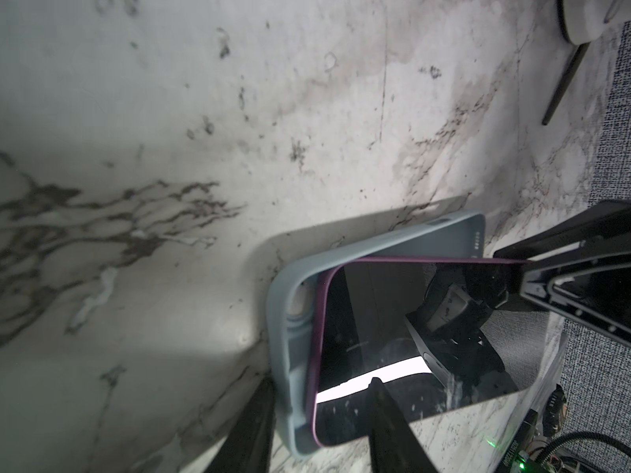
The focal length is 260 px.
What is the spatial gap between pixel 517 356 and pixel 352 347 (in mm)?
115

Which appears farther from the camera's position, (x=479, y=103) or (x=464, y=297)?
(x=479, y=103)

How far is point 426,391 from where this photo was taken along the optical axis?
0.387 feet

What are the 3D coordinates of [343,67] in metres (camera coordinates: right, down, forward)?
(0.010, -0.055, 0.093)

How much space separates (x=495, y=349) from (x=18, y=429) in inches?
7.07

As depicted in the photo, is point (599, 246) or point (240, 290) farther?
point (599, 246)

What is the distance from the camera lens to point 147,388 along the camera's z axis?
0.236 feet

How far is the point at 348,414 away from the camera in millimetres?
99

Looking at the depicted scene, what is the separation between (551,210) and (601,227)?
17.2 cm

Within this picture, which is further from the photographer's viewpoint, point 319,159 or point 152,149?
point 319,159

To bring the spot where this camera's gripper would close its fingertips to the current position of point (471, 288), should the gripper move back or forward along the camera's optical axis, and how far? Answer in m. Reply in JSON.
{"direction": "forward", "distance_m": 0.032}

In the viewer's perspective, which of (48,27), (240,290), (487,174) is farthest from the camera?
(487,174)

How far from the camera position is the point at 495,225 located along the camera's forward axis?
20.0 cm

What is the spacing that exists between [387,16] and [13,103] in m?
0.11

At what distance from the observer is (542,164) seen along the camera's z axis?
0.791 feet

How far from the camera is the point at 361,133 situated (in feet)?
0.34

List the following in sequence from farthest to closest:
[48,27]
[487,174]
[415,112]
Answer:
[487,174], [415,112], [48,27]

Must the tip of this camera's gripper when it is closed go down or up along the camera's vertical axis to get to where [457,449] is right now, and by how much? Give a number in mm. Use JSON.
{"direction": "down", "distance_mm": 129}

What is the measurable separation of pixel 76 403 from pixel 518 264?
185 millimetres

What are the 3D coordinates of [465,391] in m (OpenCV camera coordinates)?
(0.075, 0.073, 0.130)

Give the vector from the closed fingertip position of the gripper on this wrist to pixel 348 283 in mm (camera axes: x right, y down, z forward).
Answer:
(11, -37, 2)

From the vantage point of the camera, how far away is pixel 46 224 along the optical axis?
0.182ft

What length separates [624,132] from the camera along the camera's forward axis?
0.41m

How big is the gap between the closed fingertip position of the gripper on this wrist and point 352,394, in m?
0.01

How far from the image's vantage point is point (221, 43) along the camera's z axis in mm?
70

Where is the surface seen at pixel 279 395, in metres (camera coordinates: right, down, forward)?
(-0.013, 0.054, 0.094)

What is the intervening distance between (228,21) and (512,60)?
188mm
